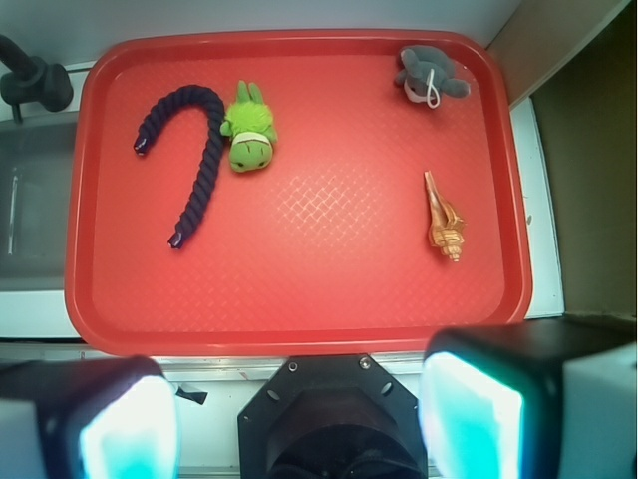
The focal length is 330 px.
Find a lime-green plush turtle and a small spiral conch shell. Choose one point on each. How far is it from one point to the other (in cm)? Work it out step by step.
Lime-green plush turtle: at (249, 141), depth ≈ 29.3 cm
Small spiral conch shell: at (444, 221), depth ≈ 29.1 cm
Offset in the image plane ≈ 18.8 cm
Depth offset = 29.3 − 29.1 = 0.2 cm
Distance = √(offset in the image plane² + depth offset²) = √(18.8² + 0.2²) = 18.8 cm
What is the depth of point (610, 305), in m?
0.254
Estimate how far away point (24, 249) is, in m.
0.312
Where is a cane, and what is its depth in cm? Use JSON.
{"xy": [208, 169], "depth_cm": 30.2}
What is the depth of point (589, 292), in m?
0.276
